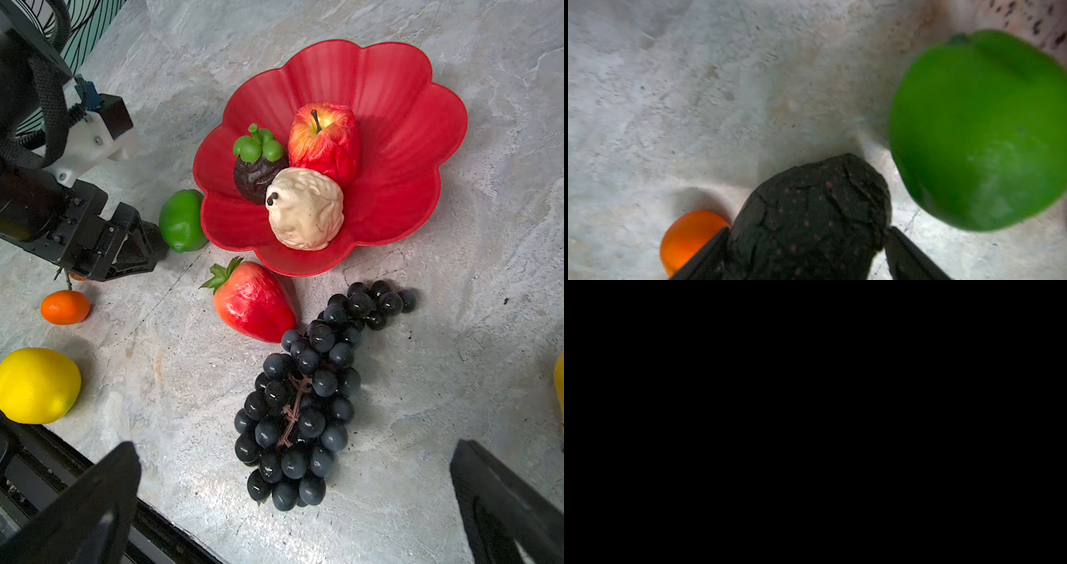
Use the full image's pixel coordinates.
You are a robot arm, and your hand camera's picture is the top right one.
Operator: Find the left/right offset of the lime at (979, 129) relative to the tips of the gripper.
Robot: Right by 1.8 inches.
